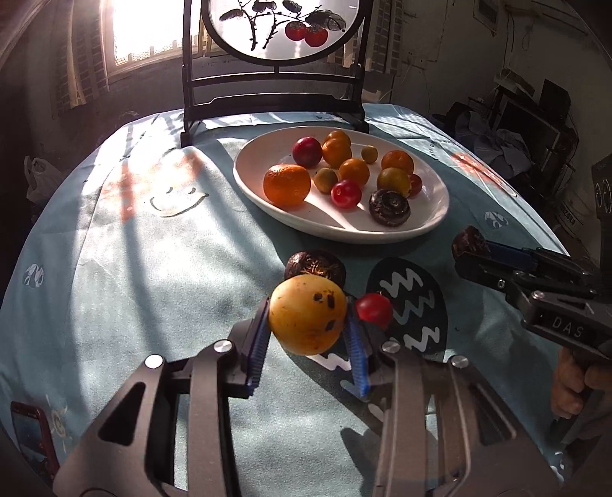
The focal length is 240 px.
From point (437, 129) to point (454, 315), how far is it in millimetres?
541

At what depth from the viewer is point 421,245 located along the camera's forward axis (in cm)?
22.2

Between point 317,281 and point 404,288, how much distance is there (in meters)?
0.112

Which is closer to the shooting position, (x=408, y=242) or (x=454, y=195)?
(x=408, y=242)

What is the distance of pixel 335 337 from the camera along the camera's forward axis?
0.104 meters

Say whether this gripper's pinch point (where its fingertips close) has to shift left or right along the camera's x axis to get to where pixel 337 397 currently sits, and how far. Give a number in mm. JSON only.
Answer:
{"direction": "right", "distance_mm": 20}

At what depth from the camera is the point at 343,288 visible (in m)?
0.183

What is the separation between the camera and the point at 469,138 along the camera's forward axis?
2.797 ft

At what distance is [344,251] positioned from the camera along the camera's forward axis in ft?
0.676

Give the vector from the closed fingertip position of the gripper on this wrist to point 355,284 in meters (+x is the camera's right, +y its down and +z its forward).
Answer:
(0.040, -0.001, 0.054)

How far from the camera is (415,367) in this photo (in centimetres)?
6.4

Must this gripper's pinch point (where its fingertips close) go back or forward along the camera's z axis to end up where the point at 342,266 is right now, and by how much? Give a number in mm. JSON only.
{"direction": "forward", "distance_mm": 44}

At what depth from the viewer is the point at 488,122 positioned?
3.383 ft

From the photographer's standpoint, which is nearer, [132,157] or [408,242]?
[408,242]

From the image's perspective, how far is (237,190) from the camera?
0.252 metres

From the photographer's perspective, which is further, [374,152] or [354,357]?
[374,152]

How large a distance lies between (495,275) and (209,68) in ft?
3.641

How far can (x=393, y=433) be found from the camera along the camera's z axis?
42 mm

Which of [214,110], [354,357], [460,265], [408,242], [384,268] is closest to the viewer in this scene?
[354,357]

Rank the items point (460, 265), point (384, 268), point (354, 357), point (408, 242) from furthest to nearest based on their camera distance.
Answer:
point (408, 242), point (384, 268), point (460, 265), point (354, 357)

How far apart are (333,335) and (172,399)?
0.075 metres

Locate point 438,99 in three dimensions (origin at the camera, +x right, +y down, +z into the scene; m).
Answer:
(0.779, -0.844, 1.033)

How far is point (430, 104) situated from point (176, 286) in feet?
4.844

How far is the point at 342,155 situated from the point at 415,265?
167 mm

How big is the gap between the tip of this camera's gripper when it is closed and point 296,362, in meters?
0.045

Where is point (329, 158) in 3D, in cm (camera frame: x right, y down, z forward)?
(3.0, -10.9, 29.0)

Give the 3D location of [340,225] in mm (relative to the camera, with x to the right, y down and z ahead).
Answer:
(32, -16, 221)
